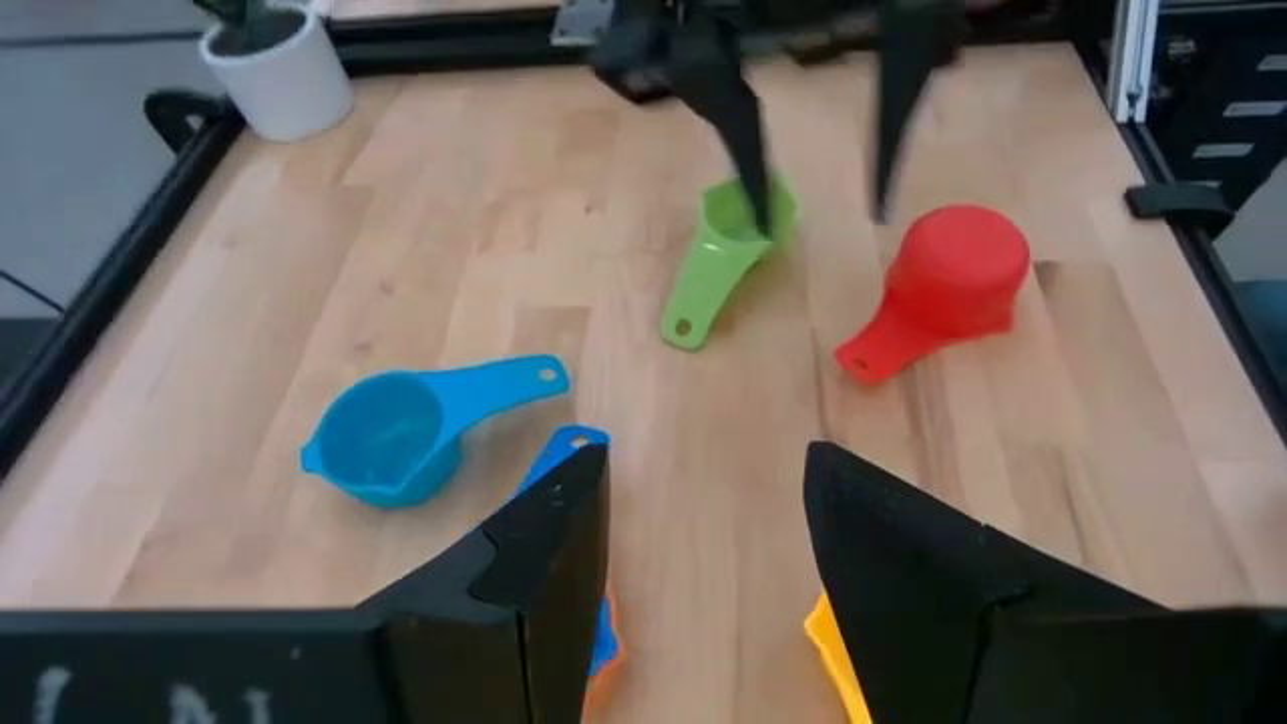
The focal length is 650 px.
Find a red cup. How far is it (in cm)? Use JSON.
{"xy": [954, 280], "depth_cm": 36.4}
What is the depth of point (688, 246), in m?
0.453
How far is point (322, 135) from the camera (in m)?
0.575
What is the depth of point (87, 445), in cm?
40.4
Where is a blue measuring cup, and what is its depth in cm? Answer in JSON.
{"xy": [383, 449], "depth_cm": 37.3}
